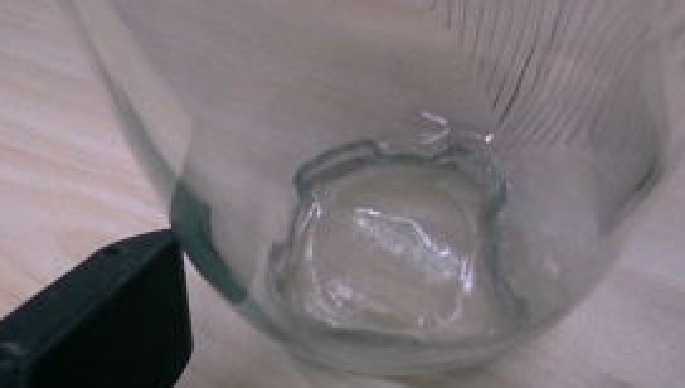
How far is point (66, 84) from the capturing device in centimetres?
16.3

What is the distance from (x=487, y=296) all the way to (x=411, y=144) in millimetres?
50

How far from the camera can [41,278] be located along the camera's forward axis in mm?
123

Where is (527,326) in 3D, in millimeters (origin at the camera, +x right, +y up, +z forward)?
(35, -25, 98)

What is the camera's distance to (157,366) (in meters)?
0.077

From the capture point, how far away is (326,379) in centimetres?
10.5

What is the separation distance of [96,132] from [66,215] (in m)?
0.027

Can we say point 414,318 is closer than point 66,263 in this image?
Yes

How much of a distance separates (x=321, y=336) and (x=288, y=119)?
0.066 metres

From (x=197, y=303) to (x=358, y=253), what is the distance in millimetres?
31

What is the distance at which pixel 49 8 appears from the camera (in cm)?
18.7

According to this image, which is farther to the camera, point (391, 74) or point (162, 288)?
point (391, 74)

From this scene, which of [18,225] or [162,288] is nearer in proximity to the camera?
[162,288]

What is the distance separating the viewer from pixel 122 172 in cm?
14.1

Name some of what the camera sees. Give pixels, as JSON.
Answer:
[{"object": "glass jar", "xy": [411, 162]}]

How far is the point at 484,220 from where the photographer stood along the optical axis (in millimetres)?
113

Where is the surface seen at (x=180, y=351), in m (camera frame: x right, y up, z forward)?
(-0.024, -0.023, 0.083)

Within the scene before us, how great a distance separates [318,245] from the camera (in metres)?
0.110
